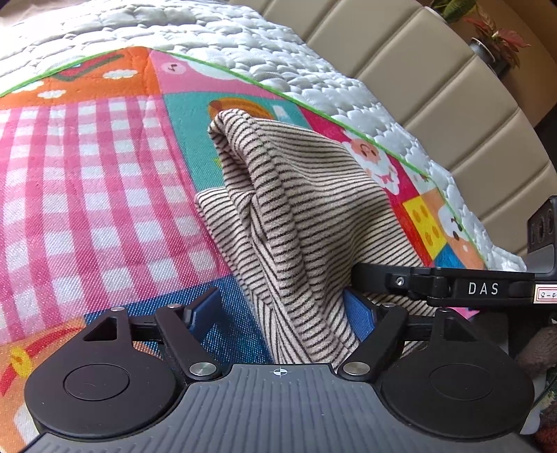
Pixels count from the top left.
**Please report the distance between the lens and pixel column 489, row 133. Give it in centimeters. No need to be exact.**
Approx. 49 centimeters.

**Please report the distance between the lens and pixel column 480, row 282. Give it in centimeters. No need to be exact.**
Approx. 10 centimeters.

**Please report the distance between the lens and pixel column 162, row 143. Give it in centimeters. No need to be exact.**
Approx. 20 centimeters.

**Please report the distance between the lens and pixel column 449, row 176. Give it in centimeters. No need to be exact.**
Approx. 57 centimeters.

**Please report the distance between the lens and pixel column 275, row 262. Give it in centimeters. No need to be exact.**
Approx. 13 centimeters.

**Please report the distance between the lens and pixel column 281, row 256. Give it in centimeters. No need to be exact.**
Approx. 13 centimeters.

